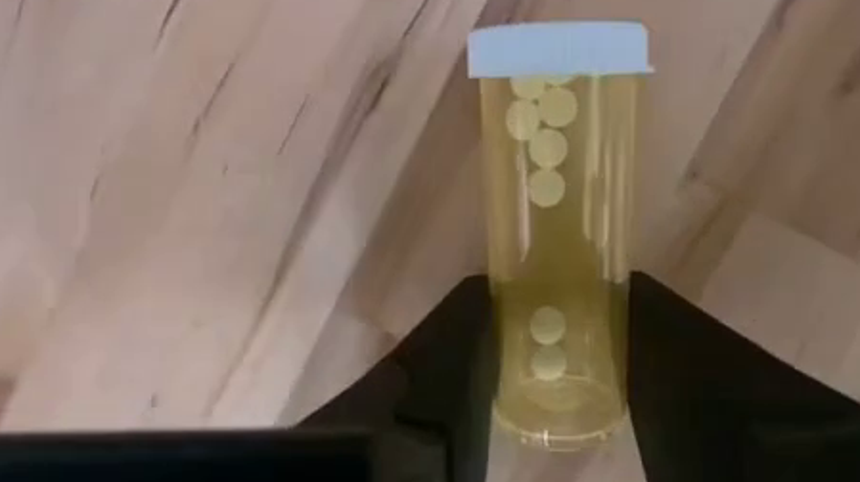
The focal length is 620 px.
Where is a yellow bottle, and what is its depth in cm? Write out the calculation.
Location: (550, 232)
Edges: (559, 21), (559, 450)
Apparent span = 450 - 21 = 429 px
Physical span ≈ 6.7 cm
Distance from the camera = focal length * physical span / apparent span = 620 * 6.7 / 429 = 9.7 cm
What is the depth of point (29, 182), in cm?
10.1
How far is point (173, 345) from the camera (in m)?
0.11
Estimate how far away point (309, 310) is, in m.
0.11
